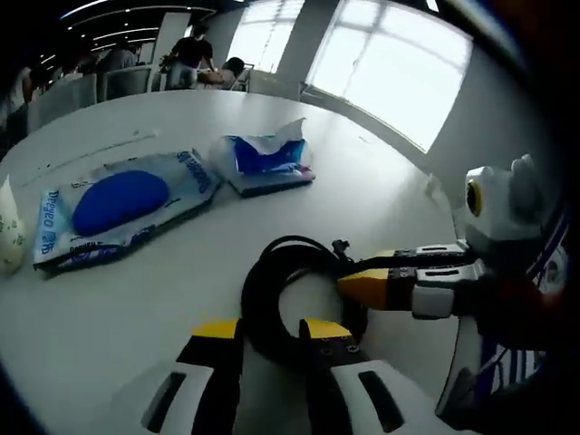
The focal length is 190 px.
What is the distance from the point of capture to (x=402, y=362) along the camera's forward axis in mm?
122

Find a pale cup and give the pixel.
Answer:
(9, 236)

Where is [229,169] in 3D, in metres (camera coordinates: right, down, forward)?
(-0.061, -0.070, 0.216)

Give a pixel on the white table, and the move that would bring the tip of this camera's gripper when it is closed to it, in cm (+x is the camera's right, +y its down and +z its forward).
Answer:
(381, 199), offset (18.1, -10.2, 18.3)

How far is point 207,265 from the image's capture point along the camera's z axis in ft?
0.468

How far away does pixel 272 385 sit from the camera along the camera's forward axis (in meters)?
0.096

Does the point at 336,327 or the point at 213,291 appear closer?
the point at 336,327

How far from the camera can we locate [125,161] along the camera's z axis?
172 millimetres

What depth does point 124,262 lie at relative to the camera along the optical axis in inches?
4.67

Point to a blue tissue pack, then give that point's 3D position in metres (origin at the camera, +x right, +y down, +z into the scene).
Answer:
(263, 159), at (-0.022, -0.087, 0.228)

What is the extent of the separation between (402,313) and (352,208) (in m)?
0.153

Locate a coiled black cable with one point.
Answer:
[263, 276]

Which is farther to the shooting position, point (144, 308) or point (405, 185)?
point (405, 185)

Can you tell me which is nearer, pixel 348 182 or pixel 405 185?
pixel 348 182

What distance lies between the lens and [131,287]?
10.9 centimetres

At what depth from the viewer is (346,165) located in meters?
0.360

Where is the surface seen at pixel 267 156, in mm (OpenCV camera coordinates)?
(-17, -92, 231)

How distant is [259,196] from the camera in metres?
0.216

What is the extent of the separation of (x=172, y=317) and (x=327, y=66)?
8.994 ft

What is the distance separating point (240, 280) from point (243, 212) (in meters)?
0.075

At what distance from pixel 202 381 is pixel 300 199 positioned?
21.0cm
